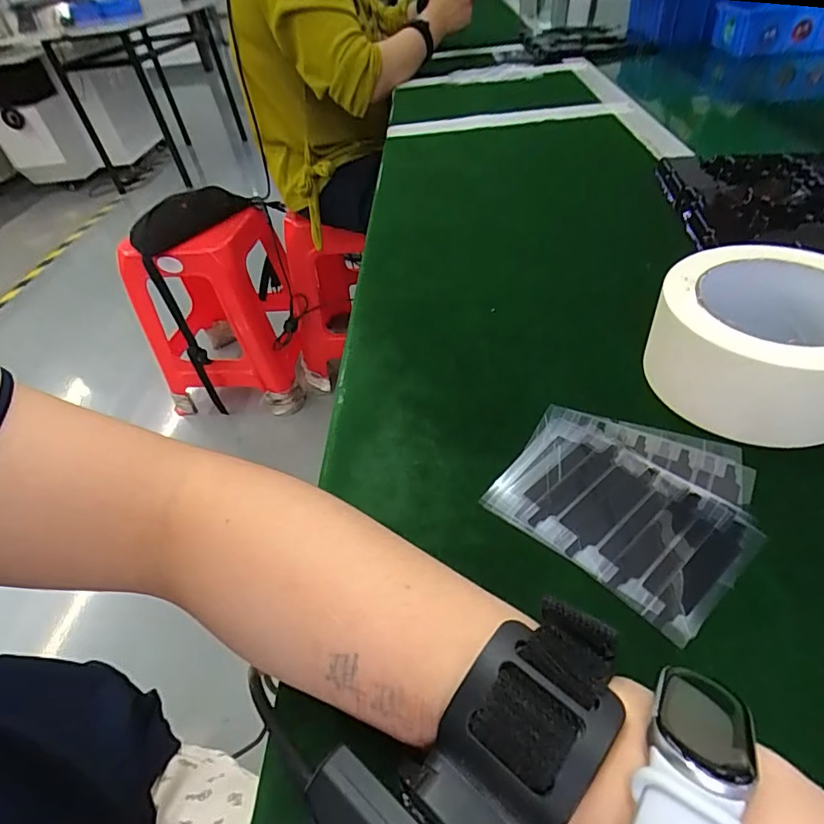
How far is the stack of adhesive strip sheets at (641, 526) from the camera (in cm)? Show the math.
Endpoints: (539, 422), (743, 572)
True size ≈ 12.3 cm
Size in the image = √((743 - 539)² + (572 - 422)²) = 253 px
Focal length ≈ 500 px
Distance = focal length × true size / size in the image = 500 × 12.3 / 253 = 24.3 cm
